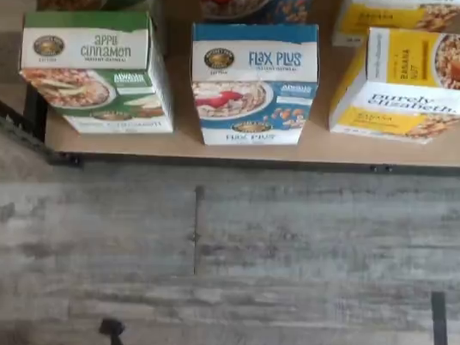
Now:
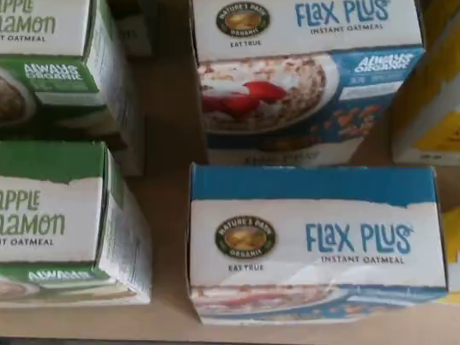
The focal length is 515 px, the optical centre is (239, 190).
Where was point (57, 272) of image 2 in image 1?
[128, 75]
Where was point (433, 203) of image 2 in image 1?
[314, 42]
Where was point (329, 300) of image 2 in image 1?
[267, 102]
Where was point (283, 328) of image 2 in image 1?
[255, 148]
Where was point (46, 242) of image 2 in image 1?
[122, 60]
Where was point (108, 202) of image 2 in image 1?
[150, 43]
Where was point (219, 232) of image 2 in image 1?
[205, 56]
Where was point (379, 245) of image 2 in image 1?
[284, 62]
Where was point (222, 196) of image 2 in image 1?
[207, 38]
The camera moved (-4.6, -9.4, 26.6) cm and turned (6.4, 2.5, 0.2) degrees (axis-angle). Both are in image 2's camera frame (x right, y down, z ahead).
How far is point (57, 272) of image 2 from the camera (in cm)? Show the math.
In image 1: (128, 75)
Lens distortion: small
Corrected for the turn = (128, 75) rotated by (-6.4, -2.5, -0.2) degrees = (106, 134)
Parallax in y = 134 - 272 = -138 px
Pixels from centre = 134 - 190 = -56 px
Depth = (focal length · move down - pixels from centre · move ahead) / parallax = (515 · (-9.4) - (-56) · 26.6) / (-138) = (-4841 - (-1489.6)) / (-138) = -3351.4 / (-138) = 24.3 cm
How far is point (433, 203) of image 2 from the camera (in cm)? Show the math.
In image 1: (314, 42)
Lens distortion: small
Corrected for the turn = (314, 42) rotated by (-6.4, -2.5, -0.2) degrees = (289, 103)
Parallax in x = 289 - 433 = -144 px
Pixels from centre = 289 - 239 = 50 px
Depth = (focal length · move right - pixels from centre · move ahead) / parallax = (515 · (-4.6) - 50 · 26.6) / (-144) = (-2369 - 1330) / (-144) = -3699 / (-144) = 25.7 cm
